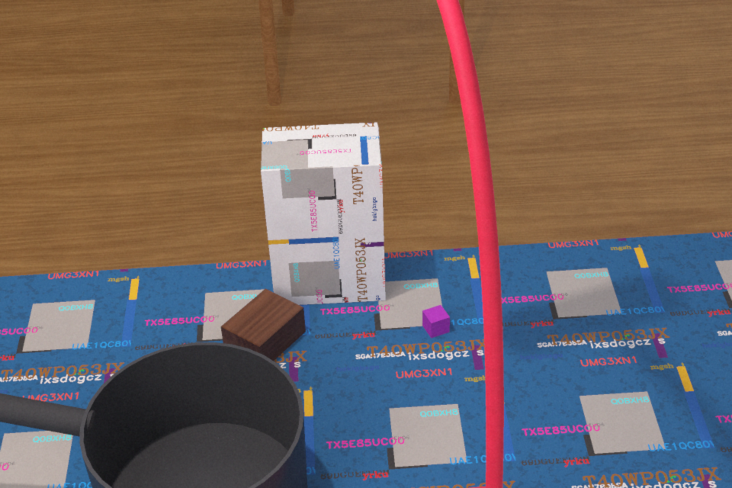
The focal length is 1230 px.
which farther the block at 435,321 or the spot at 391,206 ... spot at 391,206
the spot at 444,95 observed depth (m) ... 2.6
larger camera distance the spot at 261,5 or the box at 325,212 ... spot at 261,5
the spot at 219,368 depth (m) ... 1.0
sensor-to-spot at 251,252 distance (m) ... 2.2
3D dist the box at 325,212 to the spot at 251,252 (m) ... 1.1
